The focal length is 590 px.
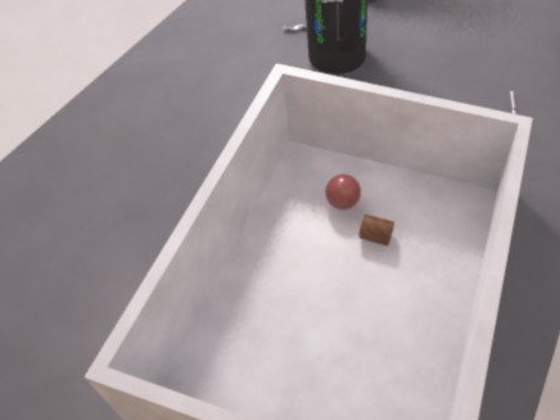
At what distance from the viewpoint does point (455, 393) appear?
22.17 inches

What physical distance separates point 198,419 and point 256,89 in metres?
0.515

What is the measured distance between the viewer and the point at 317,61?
856 mm

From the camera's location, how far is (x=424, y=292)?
634 millimetres

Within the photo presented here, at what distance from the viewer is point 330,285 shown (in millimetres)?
650

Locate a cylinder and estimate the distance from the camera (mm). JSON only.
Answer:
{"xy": [376, 230], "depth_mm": 656}

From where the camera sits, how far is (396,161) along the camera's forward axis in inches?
28.90

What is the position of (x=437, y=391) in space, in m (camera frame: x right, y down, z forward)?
(0.153, 0.175, 0.571)

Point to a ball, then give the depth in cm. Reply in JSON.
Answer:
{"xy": [343, 192], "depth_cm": 67.7}

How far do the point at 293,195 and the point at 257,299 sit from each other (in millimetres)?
145

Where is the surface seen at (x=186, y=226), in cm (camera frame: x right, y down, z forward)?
(-8.7, 1.5, 57.0)

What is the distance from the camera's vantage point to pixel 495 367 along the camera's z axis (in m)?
0.580

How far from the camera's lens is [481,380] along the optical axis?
0.455 m

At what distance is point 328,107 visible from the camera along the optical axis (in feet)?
2.316
